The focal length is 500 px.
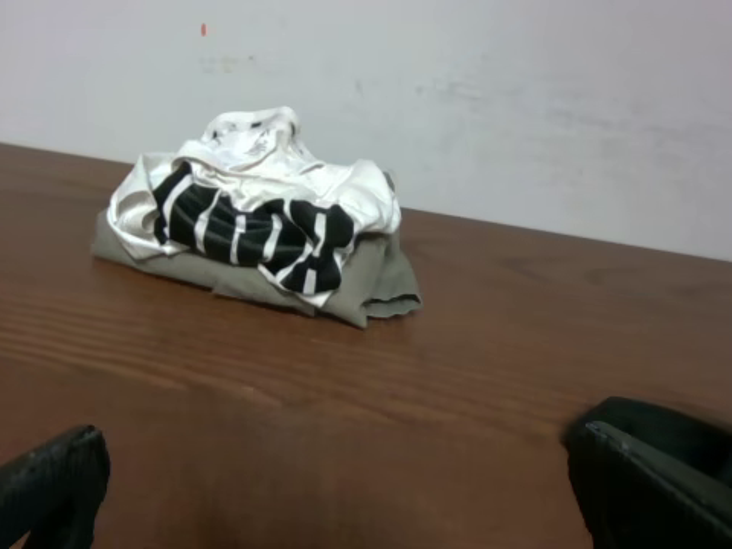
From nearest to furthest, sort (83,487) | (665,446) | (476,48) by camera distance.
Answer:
(83,487), (665,446), (476,48)

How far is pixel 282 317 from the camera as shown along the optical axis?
0.39 meters

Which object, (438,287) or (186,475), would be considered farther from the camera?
(438,287)

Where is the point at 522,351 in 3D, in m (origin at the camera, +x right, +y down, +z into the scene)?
(0.127, 0.063, 0.411)

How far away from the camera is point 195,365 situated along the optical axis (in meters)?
0.33

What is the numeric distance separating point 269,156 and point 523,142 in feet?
1.02

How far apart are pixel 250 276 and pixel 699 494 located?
0.34 meters

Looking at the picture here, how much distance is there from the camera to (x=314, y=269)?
0.37 m

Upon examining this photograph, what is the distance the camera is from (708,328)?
19.53 inches

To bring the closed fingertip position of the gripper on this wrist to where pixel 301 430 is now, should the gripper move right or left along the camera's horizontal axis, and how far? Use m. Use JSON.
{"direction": "left", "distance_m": 0.034}

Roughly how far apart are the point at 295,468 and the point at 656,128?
0.54 metres

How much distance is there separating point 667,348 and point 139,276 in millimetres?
466

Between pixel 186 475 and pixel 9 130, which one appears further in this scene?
pixel 9 130

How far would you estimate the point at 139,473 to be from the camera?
0.26m

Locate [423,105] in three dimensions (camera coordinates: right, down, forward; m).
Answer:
(0.063, -0.189, 0.558)

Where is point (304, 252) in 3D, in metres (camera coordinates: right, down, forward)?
(-0.047, -0.017, 0.370)

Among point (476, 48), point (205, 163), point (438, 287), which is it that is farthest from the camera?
point (476, 48)

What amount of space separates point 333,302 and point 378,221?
0.240ft

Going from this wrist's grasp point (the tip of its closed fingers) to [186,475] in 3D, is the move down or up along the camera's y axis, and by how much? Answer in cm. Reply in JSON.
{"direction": "down", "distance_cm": 7.4}

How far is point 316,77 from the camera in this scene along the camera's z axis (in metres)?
0.55

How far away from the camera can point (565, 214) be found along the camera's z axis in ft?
2.05

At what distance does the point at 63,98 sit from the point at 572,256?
24.58 inches

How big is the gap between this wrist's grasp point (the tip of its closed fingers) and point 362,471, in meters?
0.20

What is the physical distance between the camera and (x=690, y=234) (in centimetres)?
63.8

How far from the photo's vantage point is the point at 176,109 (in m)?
0.57

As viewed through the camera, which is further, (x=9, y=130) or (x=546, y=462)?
(x=9, y=130)

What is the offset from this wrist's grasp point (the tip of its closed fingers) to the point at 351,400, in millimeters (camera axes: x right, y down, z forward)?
(-5, 50, 235)
